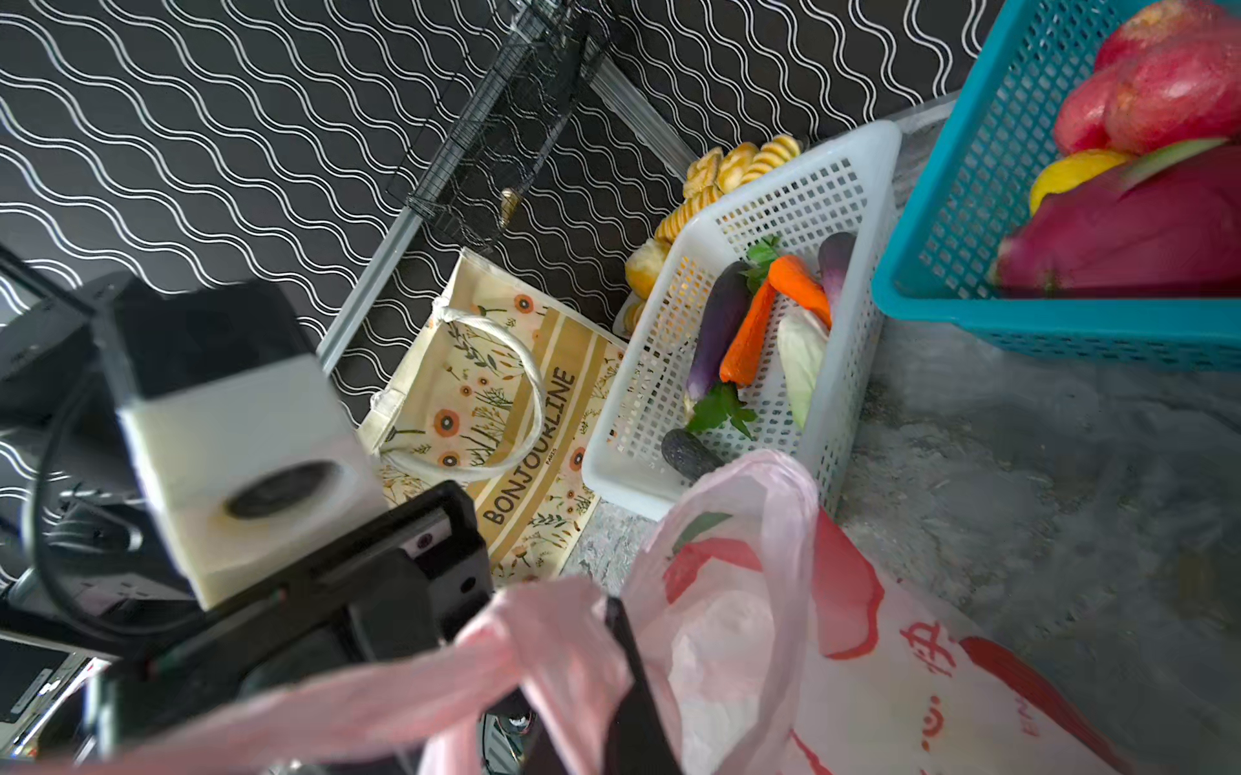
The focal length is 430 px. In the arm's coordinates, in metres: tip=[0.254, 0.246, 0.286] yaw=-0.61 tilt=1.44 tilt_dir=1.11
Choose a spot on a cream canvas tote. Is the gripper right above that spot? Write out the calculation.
Cream canvas tote: pixel (498, 402)
Going straight down, the gripper lands at: (593, 623)
Gap right in the picture ≈ -0.262 m
Gap up in the picture ≈ 0.351 m
Picture right, in the arm's axes = (cos(yaw), sin(yaw)) = (cos(-0.61), sin(-0.61)) = (0.820, -0.573)
Picture up, in the arm's axes = (-sin(yaw), cos(yaw)) = (0.573, 0.820)
Move = gap right × picture right + gap up × picture up = -0.262 × (0.820, -0.573) + 0.351 × (0.573, 0.820) = (-0.014, 0.438) m
Goal = tip + move = (0.254, 0.246) + (-0.014, 0.438) = (0.240, 0.684) m
Length of the move = √((-0.014)² + 0.438²) = 0.438 m
Lined up (within 0.02 m)? 0.438 ≥ 0.02, so no
